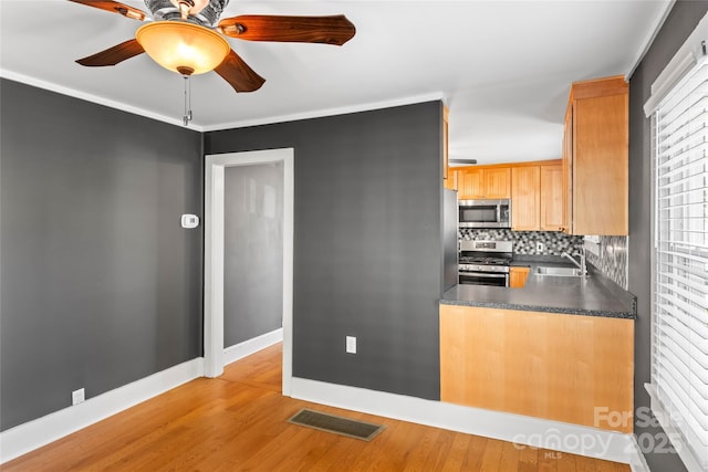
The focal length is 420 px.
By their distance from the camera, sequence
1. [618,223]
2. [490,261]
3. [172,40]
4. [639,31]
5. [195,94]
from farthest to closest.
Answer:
[490,261]
[195,94]
[618,223]
[639,31]
[172,40]

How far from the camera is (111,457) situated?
8.63 ft

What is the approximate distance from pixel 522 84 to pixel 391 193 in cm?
115

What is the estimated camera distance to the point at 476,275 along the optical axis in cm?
554

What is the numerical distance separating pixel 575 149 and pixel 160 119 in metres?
3.22

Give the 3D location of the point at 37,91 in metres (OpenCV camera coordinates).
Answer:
(-2.06, -0.94, 2.76)

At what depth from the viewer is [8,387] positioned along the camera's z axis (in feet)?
8.54

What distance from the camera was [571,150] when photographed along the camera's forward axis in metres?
2.86

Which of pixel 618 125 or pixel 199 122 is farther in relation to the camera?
pixel 199 122

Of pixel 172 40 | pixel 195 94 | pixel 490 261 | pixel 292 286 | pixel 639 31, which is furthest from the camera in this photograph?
pixel 490 261

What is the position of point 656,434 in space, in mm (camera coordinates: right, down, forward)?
(1471, 968, 2062)

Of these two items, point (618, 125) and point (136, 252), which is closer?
point (618, 125)

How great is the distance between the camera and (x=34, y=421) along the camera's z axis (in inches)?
107

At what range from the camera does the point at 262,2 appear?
180 cm

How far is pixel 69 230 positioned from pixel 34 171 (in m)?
0.43

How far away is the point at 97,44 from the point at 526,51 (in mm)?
2270

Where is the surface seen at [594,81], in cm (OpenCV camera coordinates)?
(150, -97, 264)

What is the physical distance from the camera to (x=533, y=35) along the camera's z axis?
2.11 m

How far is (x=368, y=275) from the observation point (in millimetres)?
3297

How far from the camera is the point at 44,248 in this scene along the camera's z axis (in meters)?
2.80

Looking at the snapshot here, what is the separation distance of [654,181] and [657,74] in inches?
19.5

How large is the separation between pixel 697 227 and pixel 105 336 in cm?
364

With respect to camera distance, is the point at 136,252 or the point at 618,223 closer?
the point at 618,223
